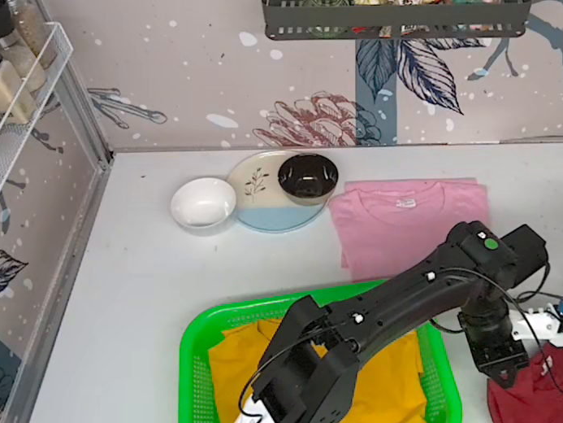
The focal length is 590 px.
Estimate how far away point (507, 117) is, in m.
1.249
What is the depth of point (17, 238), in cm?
99.5
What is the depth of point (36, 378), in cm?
94.2
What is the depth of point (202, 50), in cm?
111.2
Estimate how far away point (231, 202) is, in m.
1.091
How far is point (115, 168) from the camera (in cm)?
123.8
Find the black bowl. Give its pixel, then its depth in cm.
(308, 177), 114.6 cm
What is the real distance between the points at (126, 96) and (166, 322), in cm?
48.0
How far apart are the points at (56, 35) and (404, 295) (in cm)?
67.6
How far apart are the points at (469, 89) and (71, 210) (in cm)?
83.7
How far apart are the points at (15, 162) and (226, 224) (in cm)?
36.1
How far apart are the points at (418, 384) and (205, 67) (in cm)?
70.4
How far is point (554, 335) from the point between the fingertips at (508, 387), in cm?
11.5
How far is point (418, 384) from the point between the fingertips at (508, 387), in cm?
12.9
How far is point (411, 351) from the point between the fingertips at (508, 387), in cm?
14.8
